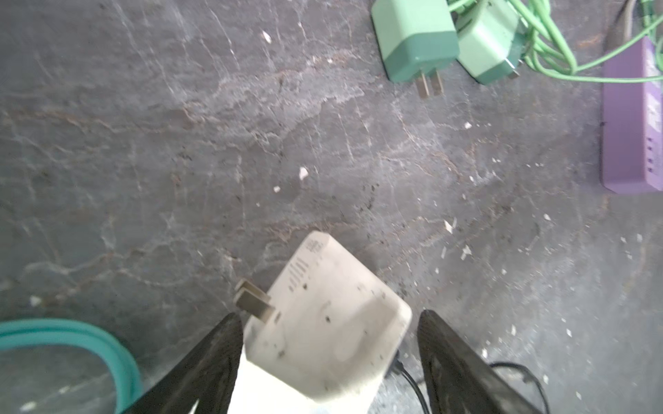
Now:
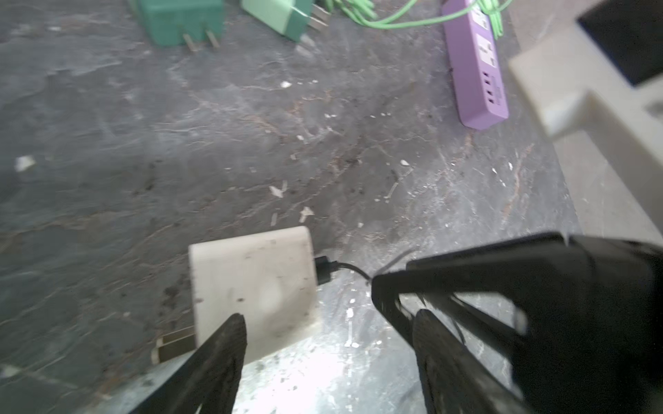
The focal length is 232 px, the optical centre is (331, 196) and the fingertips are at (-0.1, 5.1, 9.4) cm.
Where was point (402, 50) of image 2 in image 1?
[562, 98]
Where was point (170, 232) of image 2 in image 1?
[377, 248]
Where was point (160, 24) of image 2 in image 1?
[410, 69]
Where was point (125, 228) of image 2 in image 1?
[351, 238]
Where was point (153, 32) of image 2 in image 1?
[398, 72]
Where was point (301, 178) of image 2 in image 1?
[467, 218]
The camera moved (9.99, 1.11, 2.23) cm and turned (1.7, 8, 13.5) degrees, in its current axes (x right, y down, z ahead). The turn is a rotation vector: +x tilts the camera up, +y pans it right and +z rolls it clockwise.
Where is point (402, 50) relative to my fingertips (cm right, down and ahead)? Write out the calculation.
Same point in image 1: (562, 98)
Lens distortion: small
With the camera's turn undone = (562, 98) rotated by (-1.7, -8, -13.5) degrees = (479, 75)
Parallax in x = 479 - 402 = 77 px
Pixels from centre = 479 - 331 = 148 px
Depth = (focal length * move right - pixels from centre * move ahead) / parallax = (232 * 9.99 - 148 * 2.23) / 77 = (2317.68 - 330.04) / 77 = 1987.64 / 77 = 25.8 cm
Right of the camera ~ 7.9 cm
Down from the camera ~ -15.2 cm
From the fingertips = (right, down, depth) - fingertips = (7.9, -15.2, 25.8) - (-0.1, 5.1, 9.4) = (8.0, -20.3, 16.4) cm
Is that point where the fingertips would close? no
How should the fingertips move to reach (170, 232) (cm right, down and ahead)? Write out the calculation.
Same point in image 1: (377, 248)
Lens distortion: small
With the camera's turn undone = (377, 248) rotated by (-1.7, -8, -13.5) degrees = (356, 246)
Parallax in x = 356 - 170 = 186 px
Pixels from centre = 356 - 331 = 25 px
Depth = (focal length * move right - pixels from centre * move ahead) / parallax = (232 * 9.99 - 25 * 2.23) / 186 = (2317.68 - 55.75) / 186 = 2261.93 / 186 = 12.2 cm
Right of the camera = (x - centre x) * depth / focal length = (170 - 331) * 12.2 / 232 = -8.5 cm
Down from the camera = (y - centre y) * depth / focal length = (232 - 196) * 12.2 / 232 = 1.9 cm
From the fingertips = (right, down, depth) - fingertips = (-8.5, 1.9, 12.2) - (-0.1, 5.1, 9.4) = (-8.4, -3.2, 2.8) cm
Is that point where the fingertips would close? no
